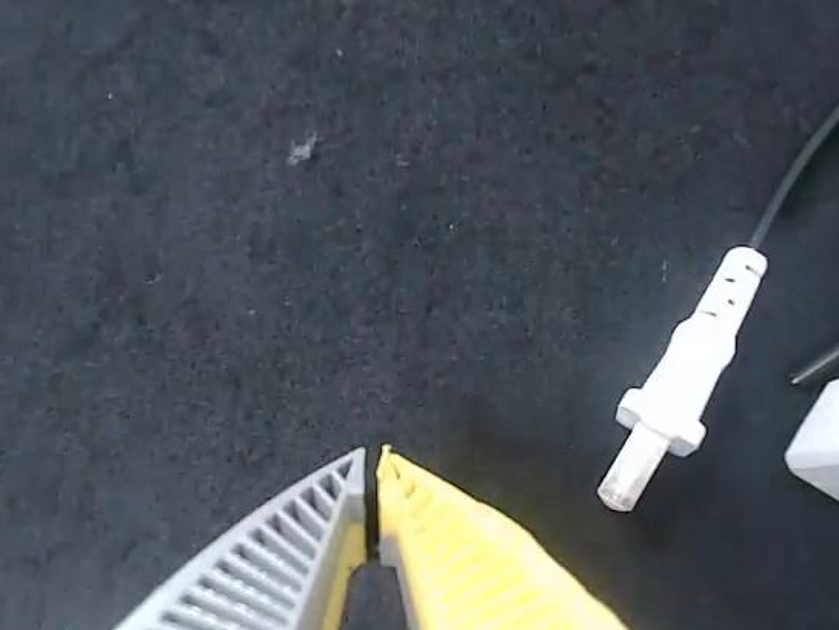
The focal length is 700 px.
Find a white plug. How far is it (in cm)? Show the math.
Position in the image: (659, 412)
Endpoints: (617, 509), (747, 249)
Apparent size = sqrt((747 - 617)**2 + (509 - 249)**2) = 291 px
True size ~ 5.4 cm
Distance = focal length * true size / apparent size = 700 * 5.4 / 291 = 13.0 cm
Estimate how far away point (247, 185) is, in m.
0.162
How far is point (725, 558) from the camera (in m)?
0.137
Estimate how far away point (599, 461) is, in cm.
14.2
